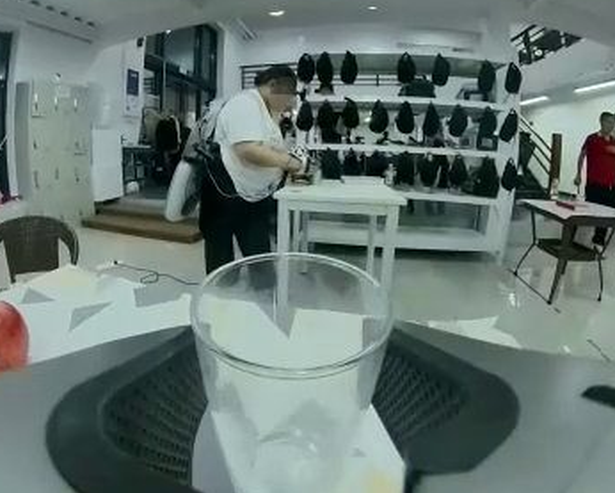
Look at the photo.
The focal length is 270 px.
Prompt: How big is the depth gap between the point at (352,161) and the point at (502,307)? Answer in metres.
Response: 0.47 m

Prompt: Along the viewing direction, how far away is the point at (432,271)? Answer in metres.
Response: 2.25 m

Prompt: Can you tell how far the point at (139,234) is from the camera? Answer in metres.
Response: 2.66 m

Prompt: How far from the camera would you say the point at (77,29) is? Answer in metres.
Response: 2.08 m

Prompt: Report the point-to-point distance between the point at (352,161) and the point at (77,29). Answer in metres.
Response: 4.05 m

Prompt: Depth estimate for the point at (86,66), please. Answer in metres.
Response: 2.50 m

